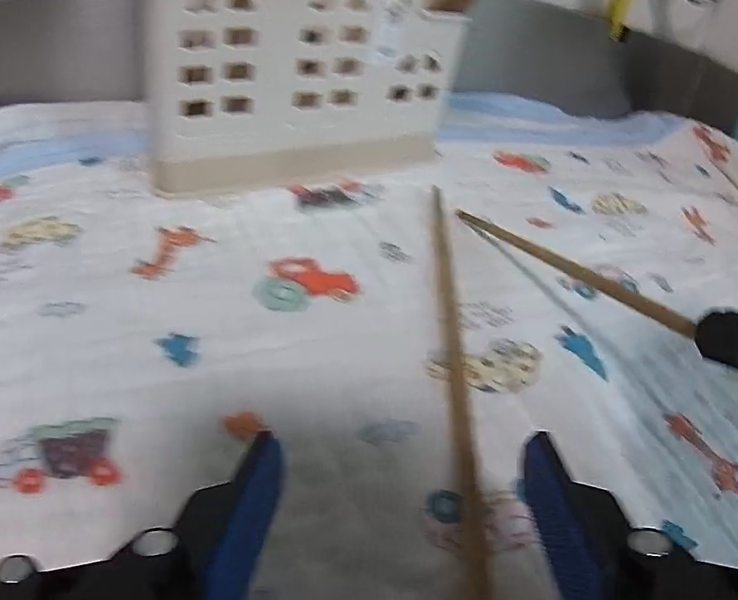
### how far away is point (x=544, y=252) from the camera in this shot
Roughly is fine.
27 centimetres

### How far off is point (x=193, y=451) from point (x=246, y=173)? Roughly is fine.
17 centimetres

### what is distance of point (x=193, y=451) to the camera
Roughly is fine.
16 centimetres

### Identify the one closer to the camera: point (x=356, y=397) or point (x=246, y=173).
Point (x=356, y=397)

### dist point (x=356, y=397) to point (x=544, y=252)? Roughly is fine.
14 centimetres

